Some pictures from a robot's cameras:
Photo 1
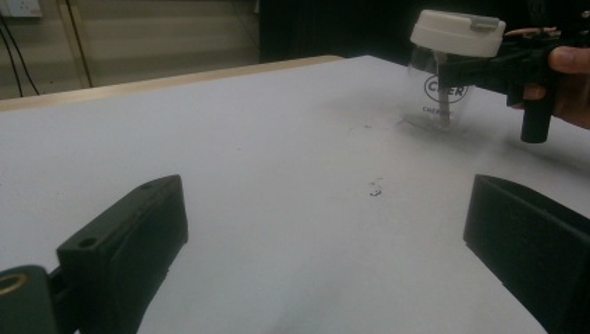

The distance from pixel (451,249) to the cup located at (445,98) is 7.0 inches.
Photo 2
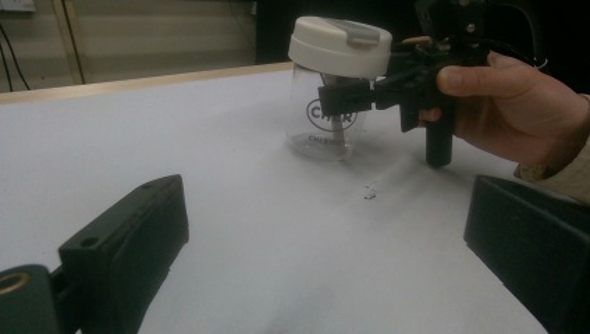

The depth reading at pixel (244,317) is 6.0 inches.
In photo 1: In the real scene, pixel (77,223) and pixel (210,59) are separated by 65.6 inches, point to point.
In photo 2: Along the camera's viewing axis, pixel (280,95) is 16.7 inches out.
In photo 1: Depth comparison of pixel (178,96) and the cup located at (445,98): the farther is pixel (178,96).
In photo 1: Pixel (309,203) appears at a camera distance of 9.1 inches.
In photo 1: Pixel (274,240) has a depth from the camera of 7.8 inches.
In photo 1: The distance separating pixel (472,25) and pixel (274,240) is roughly 9.9 inches.
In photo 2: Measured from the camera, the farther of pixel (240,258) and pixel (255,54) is pixel (255,54).
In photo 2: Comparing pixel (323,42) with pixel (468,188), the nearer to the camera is pixel (323,42).
